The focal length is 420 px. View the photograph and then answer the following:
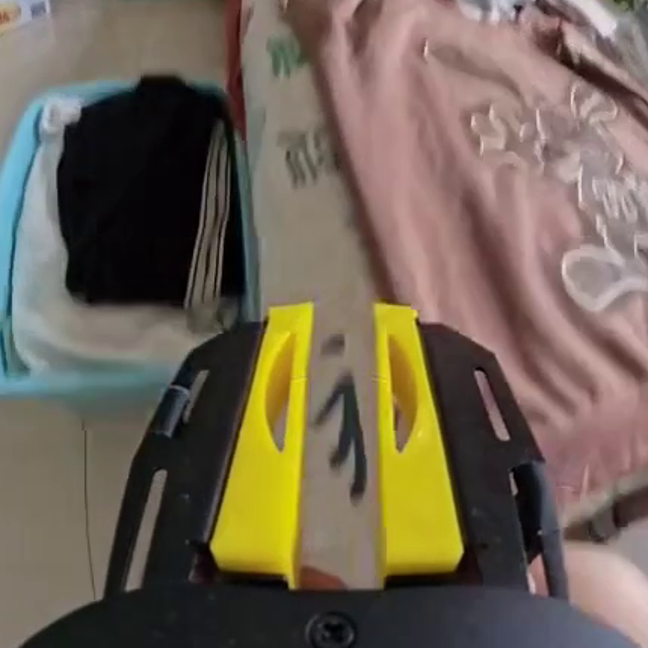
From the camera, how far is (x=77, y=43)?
1.183m

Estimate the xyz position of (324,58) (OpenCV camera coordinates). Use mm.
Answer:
(-3, -314, 442)

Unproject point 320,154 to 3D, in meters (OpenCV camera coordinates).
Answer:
(-0.004, -0.166, 0.396)

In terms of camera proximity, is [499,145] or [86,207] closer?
[499,145]

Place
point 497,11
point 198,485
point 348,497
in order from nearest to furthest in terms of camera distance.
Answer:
1. point 198,485
2. point 348,497
3. point 497,11

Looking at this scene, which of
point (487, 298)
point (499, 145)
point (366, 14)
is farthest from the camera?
point (366, 14)

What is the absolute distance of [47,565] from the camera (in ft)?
1.991

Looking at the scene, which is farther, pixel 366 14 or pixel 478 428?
pixel 366 14

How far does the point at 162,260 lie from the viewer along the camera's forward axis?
22.84 inches

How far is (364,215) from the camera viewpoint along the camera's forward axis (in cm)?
34.7

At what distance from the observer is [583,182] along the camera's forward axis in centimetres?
43.9

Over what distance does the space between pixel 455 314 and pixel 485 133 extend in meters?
0.256

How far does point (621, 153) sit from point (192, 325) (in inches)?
26.87

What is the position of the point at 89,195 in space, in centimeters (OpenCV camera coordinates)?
(-36.0, -19.0, 57.3)

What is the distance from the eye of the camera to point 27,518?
633mm

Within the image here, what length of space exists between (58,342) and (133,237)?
0.594ft

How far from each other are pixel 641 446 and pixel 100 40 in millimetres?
1824

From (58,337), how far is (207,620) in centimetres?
59.6

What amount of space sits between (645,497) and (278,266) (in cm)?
86.5

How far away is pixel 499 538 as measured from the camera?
0.204 feet

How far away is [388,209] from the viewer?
354 millimetres

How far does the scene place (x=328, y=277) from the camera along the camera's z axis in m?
0.342
